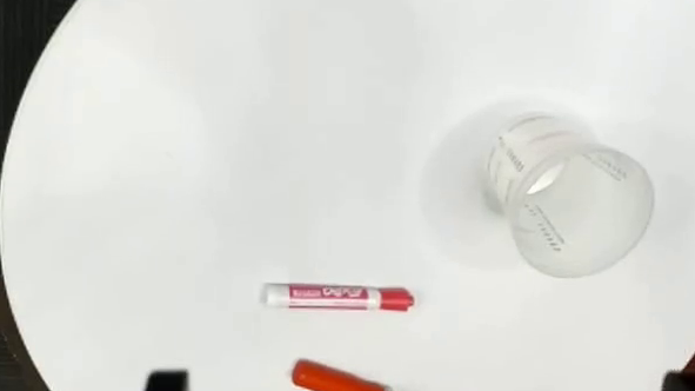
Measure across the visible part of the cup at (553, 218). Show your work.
Actual span ≈ 9.1 cm
Edges: (530, 263), (594, 142)
Apparent span = √((594 - 530)² + (263 - 142)²) = 137 px
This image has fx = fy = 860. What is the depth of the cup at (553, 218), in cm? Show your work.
Distance = focal length × actual span / apparent span = 860 × 9.1 / 137 = 57.1 cm
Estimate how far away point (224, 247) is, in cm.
68.3
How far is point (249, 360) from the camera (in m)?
0.740
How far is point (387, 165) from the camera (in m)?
0.655
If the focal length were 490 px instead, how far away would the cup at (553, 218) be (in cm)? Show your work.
Distance = focal length × actual span / apparent span = 490 × 9.1 / 137 = 32.5 cm
